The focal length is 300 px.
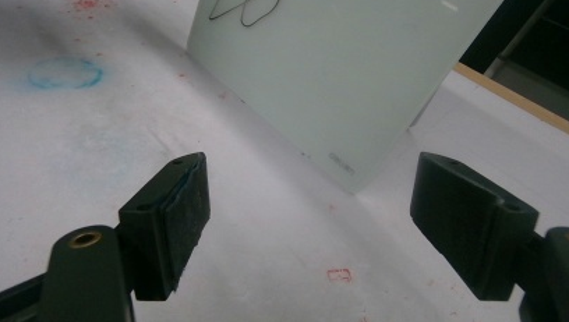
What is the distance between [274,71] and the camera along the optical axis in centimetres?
23.3

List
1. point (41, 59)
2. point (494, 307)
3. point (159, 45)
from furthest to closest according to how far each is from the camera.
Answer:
point (159, 45)
point (41, 59)
point (494, 307)

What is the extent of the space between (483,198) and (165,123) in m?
0.206

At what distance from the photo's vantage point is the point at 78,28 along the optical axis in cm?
28.2

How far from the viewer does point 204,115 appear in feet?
0.782

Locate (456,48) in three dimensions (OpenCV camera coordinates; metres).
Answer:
(0.091, -0.060, 0.158)

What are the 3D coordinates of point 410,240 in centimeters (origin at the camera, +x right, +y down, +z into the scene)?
(8.3, 5.2, 19.8)

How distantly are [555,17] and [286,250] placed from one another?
1.640 metres

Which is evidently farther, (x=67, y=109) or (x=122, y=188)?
(x=67, y=109)

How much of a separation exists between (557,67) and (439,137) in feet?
4.821

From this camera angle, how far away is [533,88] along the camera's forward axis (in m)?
1.359

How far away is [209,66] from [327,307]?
22.1 cm

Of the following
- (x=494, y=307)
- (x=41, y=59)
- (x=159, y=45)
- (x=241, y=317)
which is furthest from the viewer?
(x=159, y=45)

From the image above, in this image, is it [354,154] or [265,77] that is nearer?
[354,154]

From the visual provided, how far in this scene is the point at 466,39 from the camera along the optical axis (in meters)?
0.156

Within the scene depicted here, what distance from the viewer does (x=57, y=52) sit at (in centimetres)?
25.2

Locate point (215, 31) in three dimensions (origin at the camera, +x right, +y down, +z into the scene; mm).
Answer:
(-60, -113, 265)

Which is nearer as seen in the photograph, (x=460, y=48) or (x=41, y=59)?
(x=460, y=48)

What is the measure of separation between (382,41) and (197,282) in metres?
0.170

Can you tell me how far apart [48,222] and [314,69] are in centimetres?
18.1

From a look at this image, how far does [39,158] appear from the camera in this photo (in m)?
0.181

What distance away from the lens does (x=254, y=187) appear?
20.0 centimetres

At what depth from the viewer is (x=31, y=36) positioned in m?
0.258
